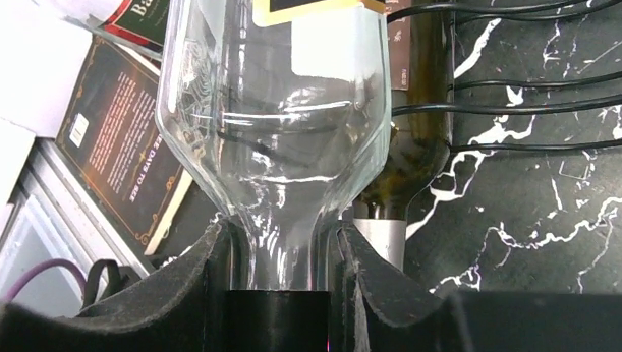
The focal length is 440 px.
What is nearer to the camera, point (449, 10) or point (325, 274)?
point (325, 274)

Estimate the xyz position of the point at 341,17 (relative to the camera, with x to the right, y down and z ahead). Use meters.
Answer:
(0.009, -0.046, 0.127)

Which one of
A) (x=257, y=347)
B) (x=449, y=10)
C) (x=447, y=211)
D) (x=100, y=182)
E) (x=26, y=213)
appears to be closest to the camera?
(x=257, y=347)

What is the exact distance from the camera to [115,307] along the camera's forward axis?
0.243 ft

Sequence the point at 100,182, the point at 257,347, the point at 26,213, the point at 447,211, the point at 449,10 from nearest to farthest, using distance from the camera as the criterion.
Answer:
1. the point at 257,347
2. the point at 449,10
3. the point at 447,211
4. the point at 100,182
5. the point at 26,213

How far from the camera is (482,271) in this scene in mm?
260

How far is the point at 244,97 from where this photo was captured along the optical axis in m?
0.127

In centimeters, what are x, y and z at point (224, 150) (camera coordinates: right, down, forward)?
(-2.5, -0.7, 12.6)

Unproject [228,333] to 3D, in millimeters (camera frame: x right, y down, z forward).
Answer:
(-22, 42, 117)

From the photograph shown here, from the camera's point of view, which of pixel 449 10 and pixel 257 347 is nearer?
pixel 257 347

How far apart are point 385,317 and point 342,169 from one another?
6.7cm

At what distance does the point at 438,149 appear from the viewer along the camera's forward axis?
0.238 meters

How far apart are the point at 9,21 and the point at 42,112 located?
0.364ft

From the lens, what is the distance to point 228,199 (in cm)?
12.7

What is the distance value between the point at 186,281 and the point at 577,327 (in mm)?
73

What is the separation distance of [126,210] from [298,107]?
13.74 inches

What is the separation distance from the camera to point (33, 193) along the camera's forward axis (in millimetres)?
536

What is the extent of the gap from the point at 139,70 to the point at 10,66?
0.155m

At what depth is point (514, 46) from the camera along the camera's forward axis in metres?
0.266

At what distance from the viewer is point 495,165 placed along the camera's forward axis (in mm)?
264

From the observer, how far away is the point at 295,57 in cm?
12.7

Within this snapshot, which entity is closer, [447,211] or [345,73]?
[345,73]

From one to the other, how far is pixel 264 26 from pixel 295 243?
0.209ft
